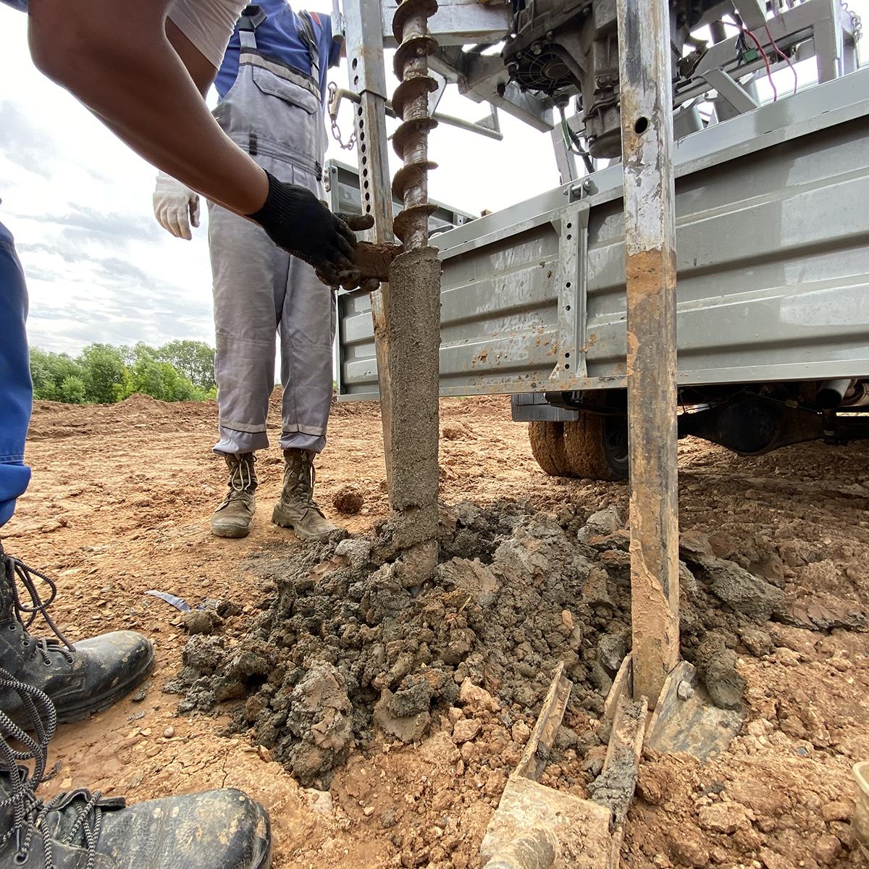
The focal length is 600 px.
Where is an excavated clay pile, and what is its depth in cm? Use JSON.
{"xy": [456, 631], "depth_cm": 101.3}
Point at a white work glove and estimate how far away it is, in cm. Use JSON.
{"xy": [175, 206], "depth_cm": 159.7}
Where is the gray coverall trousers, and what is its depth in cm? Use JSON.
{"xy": [271, 270], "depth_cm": 166.2}
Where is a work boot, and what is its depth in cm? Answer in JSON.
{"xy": [237, 498], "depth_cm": 174.8}
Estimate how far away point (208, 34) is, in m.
1.034
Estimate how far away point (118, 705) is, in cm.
102.5
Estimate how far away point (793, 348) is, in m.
1.051
